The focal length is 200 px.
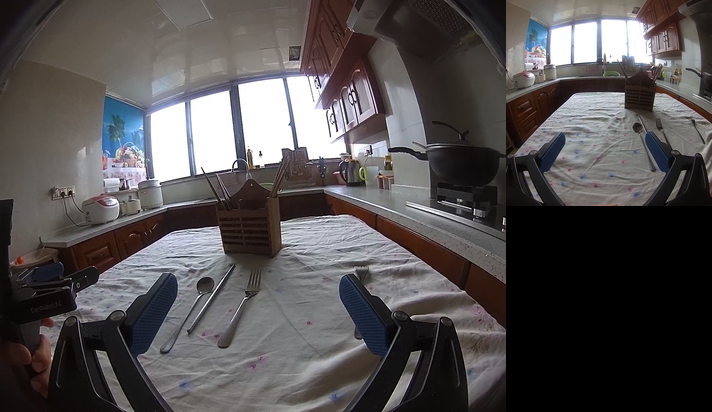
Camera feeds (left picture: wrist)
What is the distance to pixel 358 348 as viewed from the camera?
14.5 cm

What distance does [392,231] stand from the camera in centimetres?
51.3

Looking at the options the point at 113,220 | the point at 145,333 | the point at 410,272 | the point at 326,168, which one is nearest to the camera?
the point at 145,333

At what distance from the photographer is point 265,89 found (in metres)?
2.128

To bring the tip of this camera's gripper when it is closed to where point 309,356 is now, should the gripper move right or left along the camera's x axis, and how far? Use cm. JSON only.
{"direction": "right", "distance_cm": 5.3}

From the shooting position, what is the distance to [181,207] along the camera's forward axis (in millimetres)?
1711

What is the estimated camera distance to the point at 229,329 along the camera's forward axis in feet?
0.729

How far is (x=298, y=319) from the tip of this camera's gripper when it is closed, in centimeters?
14.7

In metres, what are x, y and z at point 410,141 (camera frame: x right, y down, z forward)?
(0.742, -0.368, 0.675)

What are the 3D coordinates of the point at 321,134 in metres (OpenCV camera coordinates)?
(0.781, -1.015, 2.140)

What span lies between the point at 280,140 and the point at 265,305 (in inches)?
88.39

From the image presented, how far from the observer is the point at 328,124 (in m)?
1.904

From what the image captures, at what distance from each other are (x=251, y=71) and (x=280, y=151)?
1122 millimetres

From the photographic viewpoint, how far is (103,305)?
259 millimetres

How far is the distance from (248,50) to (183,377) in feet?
7.476

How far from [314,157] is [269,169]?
1.961 feet

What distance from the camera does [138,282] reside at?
356mm

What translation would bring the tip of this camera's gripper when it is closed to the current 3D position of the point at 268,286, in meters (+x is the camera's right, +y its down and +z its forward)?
(0.018, 0.083, 0.197)

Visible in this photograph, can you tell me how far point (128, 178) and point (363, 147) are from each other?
2732 millimetres

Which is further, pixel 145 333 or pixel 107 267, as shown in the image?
pixel 107 267

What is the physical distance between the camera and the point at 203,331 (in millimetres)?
220

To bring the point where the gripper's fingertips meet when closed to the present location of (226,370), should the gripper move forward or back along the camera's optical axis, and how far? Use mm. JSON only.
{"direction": "forward", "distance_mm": 25}

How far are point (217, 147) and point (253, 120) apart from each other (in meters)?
0.575

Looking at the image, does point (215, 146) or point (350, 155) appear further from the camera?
point (215, 146)

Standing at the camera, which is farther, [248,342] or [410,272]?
[410,272]

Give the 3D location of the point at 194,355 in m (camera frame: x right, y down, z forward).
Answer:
(-0.072, 0.159, 0.175)

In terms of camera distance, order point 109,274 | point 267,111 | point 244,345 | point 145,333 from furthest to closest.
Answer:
point 267,111 → point 109,274 → point 244,345 → point 145,333
